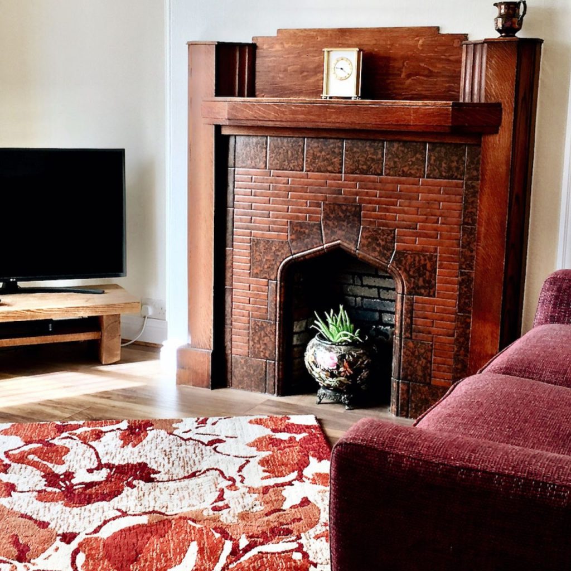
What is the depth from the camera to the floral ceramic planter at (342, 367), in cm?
338.7
